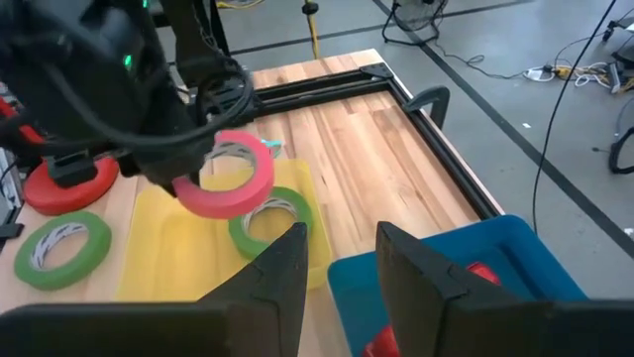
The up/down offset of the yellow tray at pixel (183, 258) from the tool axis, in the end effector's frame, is 214 millimetres down.
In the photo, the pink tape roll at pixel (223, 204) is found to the left of the gripper.
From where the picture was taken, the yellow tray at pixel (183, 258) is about 467 millimetres away.
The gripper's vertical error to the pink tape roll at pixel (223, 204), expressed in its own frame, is 89 millimetres down.
